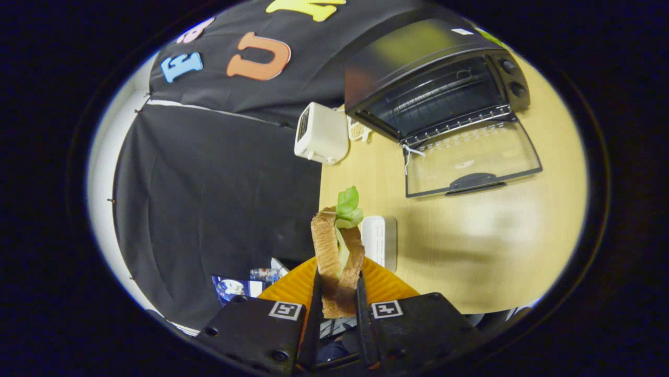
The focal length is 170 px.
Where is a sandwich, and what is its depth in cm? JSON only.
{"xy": [337, 259], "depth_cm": 11.1}
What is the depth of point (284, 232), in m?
0.993
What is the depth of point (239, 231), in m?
0.851
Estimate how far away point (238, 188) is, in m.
0.820
